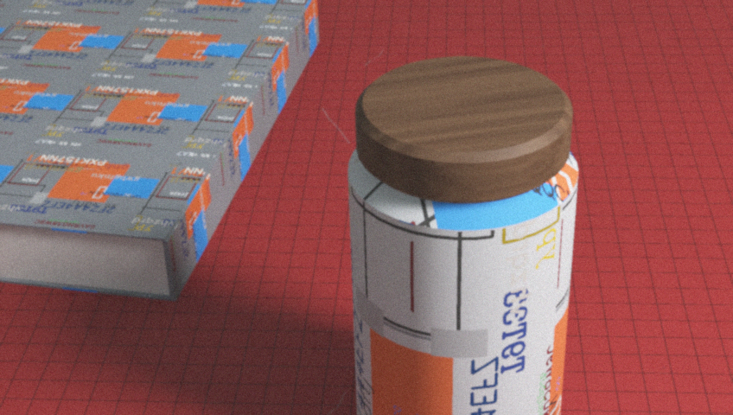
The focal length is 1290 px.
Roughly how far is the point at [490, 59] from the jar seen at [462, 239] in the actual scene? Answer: About 60 millimeters, straight-line.
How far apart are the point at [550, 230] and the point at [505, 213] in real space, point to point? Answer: Best guess: 16 millimeters.
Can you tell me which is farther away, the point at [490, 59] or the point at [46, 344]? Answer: The point at [46, 344] is the farther one.
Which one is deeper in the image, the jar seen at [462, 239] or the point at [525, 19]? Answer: The farther one is the point at [525, 19].
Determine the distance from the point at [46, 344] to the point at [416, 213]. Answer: roughly 177 millimeters
